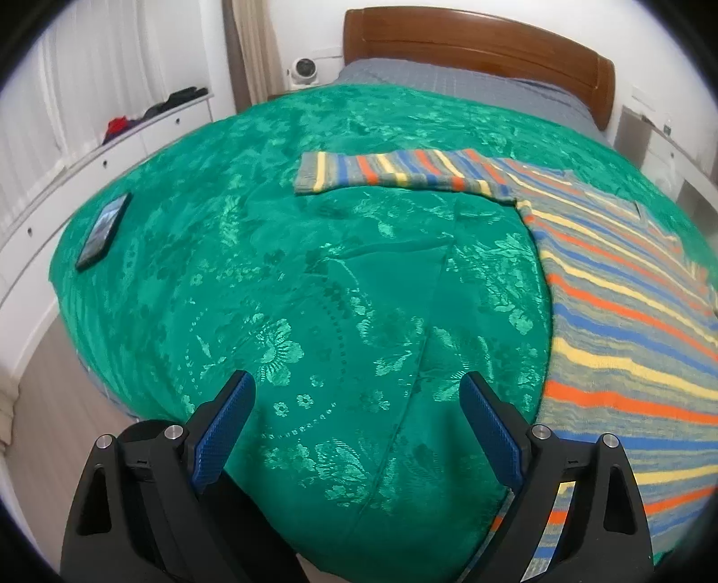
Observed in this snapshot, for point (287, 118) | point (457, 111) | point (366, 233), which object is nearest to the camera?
point (366, 233)

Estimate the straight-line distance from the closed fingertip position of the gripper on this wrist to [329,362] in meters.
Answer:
0.019

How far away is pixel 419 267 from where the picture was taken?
182 mm

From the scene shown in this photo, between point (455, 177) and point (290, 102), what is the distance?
2.117 ft

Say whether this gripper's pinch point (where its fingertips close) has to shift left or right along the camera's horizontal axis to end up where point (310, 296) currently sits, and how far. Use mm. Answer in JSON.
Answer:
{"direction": "left", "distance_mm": 28}

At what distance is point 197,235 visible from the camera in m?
0.218

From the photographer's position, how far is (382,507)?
101 millimetres

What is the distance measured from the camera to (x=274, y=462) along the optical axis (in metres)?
0.116

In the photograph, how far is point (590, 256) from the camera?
18.5 cm

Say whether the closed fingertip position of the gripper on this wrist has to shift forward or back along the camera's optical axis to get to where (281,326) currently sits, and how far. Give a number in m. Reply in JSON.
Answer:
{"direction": "forward", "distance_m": 0.026}

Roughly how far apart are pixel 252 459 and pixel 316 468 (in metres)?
0.034

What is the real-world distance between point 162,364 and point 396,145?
38.2cm

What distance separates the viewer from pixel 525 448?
60 mm

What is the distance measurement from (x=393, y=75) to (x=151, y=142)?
1.540 meters

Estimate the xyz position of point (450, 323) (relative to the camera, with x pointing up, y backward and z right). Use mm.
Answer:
(-15, -154, 55)

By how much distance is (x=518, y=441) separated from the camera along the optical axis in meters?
0.064

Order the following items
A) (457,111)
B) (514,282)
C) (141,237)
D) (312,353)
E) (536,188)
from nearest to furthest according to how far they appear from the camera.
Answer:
(312,353) → (514,282) → (141,237) → (536,188) → (457,111)

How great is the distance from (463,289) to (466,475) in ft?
0.366

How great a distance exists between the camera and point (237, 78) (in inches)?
60.76

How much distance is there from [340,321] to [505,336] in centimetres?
9.8

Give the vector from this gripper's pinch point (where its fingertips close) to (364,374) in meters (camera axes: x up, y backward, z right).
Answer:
(-0.005, -0.008, 0.005)

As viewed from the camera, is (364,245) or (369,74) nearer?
(364,245)

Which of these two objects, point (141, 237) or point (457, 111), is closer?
point (141, 237)

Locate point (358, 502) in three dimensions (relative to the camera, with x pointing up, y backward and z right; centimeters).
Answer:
(-9.5, -10.4, 0.1)

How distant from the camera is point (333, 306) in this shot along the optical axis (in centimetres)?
16.4

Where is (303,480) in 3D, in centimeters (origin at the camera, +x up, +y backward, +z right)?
(-8.8, -11.1, -2.5)

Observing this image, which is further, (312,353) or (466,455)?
(312,353)
